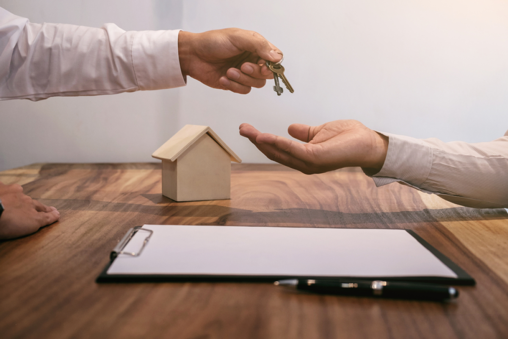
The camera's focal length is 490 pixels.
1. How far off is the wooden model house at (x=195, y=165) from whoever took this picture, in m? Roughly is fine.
Estimated at 0.63 meters.
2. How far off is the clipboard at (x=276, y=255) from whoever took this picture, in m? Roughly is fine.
Estimated at 0.41 meters.
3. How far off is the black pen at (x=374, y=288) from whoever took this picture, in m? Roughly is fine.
Estimated at 0.36 meters.
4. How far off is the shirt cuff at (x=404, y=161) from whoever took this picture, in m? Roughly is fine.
Estimated at 0.60 meters.
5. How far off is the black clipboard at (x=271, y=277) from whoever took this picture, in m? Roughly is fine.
Estimated at 0.38 meters.
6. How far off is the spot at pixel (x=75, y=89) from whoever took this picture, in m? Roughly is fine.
Estimated at 0.73 meters.
